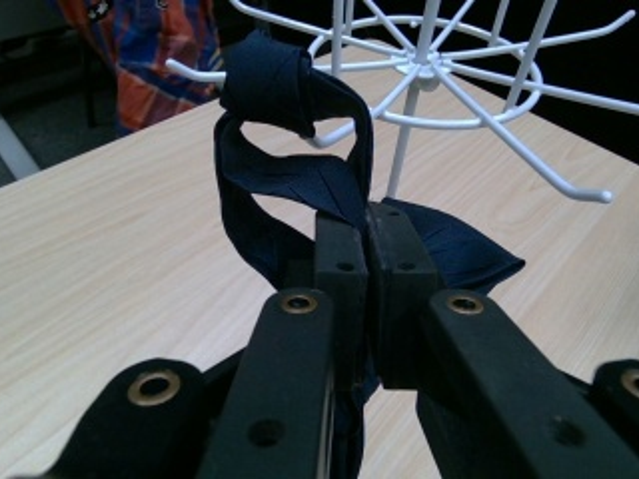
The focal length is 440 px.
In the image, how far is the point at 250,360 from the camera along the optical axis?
6.3cm

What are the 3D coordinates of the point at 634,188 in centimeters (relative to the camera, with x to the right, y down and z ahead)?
(34.5, -5.6, 46.6)

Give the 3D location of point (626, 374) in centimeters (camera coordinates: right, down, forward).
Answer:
(4.4, 1.9, 6.0)

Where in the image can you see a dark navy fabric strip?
(288, 140)

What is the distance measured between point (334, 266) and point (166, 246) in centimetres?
31.7

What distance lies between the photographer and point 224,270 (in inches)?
14.21

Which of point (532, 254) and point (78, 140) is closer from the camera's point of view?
point (532, 254)

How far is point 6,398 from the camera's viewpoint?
28.4 centimetres

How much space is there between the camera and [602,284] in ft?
1.23

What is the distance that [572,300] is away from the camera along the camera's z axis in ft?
1.18

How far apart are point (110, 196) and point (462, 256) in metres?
0.37

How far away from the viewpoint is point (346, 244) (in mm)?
97

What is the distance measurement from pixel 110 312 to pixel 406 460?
0.775 feet

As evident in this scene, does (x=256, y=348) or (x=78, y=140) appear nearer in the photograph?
(x=256, y=348)

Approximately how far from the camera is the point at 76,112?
157.1cm

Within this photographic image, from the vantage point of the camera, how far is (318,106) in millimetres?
121

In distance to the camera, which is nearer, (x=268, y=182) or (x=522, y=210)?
(x=268, y=182)

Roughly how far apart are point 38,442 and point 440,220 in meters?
0.28
